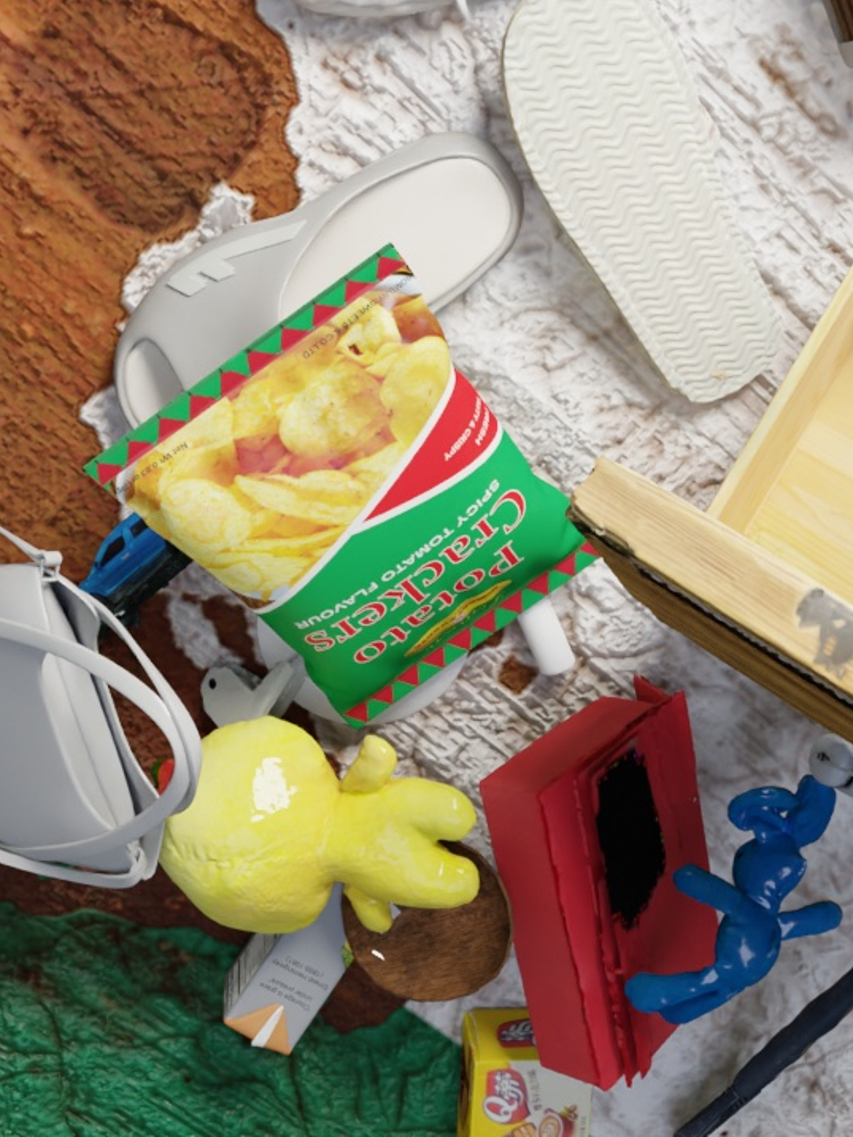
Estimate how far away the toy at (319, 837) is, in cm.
84.9
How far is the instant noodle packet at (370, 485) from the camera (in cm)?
81.7
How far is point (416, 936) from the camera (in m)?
0.870
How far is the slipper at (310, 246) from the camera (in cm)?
81.6
